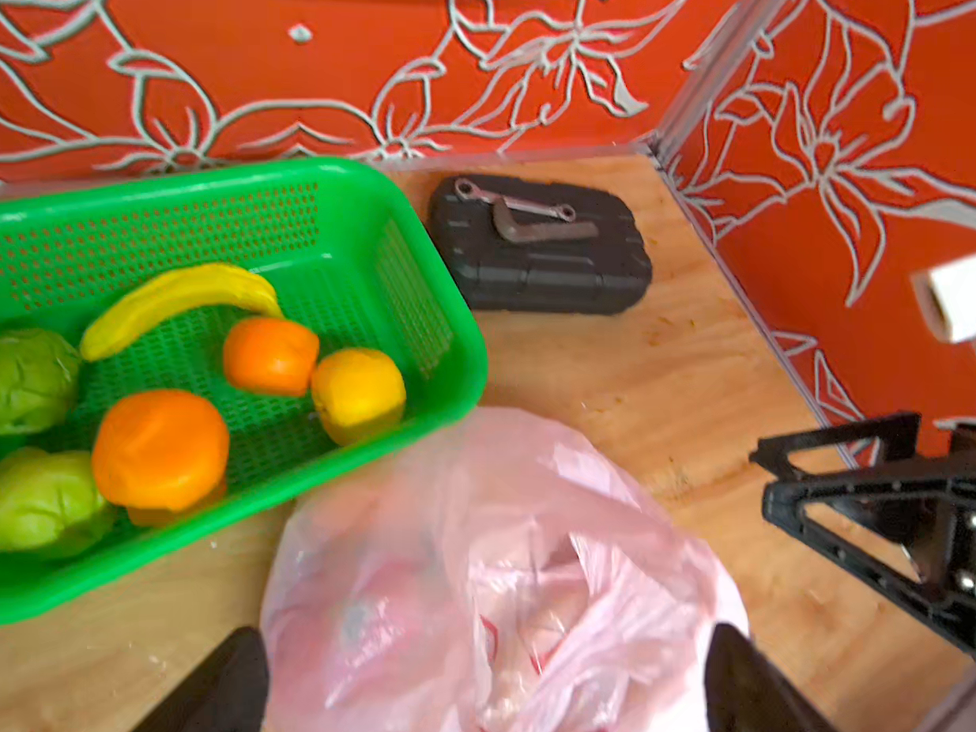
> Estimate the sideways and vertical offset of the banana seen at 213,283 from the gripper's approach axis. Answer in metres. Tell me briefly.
You'd move 0.228 m left and 0.071 m down.
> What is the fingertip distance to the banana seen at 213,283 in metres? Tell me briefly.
Approximately 0.449 m.
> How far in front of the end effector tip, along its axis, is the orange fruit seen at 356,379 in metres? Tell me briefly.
0.300 m in the pointing direction.
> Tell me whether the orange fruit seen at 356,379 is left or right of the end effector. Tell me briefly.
Left!
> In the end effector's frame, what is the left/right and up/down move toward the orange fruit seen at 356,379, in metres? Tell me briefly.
Move 0.093 m left and 0.117 m down.
